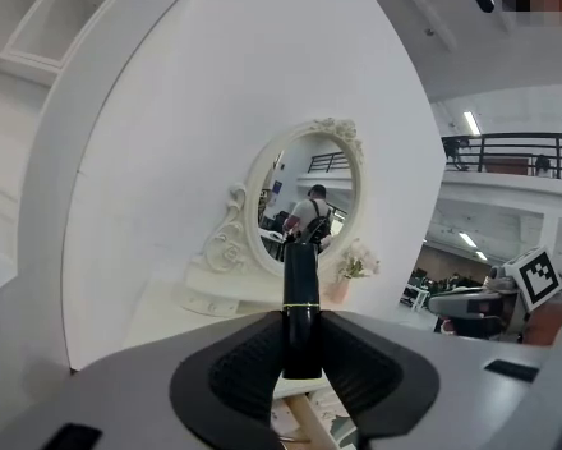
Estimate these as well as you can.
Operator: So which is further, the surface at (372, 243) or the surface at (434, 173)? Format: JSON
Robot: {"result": "surface at (434, 173)"}
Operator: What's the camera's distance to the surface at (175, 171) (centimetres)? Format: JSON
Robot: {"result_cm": 59.5}
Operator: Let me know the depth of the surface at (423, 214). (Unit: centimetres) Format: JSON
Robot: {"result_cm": 117.8}
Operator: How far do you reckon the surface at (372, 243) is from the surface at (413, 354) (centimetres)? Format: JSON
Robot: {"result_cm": 101.4}
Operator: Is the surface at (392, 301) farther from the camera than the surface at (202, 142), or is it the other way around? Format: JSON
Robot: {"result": "surface at (392, 301)"}
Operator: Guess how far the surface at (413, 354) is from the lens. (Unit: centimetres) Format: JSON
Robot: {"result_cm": 5.4}
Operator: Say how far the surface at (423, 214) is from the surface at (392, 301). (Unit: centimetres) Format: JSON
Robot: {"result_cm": 67.5}
